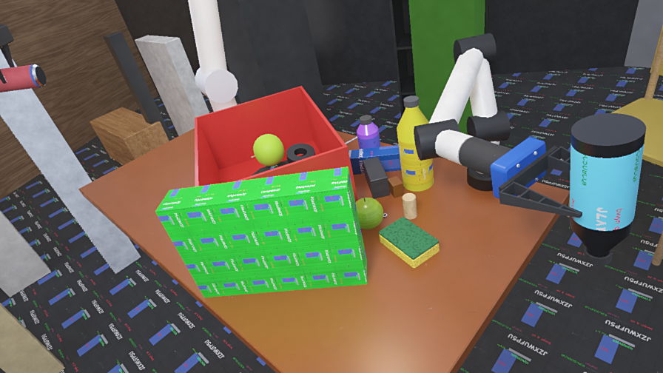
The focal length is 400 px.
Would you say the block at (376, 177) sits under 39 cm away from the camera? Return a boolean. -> False
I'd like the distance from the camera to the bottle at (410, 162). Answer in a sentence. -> It's about 85.3 cm away.
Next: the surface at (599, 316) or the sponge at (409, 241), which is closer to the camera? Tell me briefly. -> The sponge at (409, 241), I think.
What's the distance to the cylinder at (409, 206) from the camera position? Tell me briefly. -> 79.9 cm from the camera.
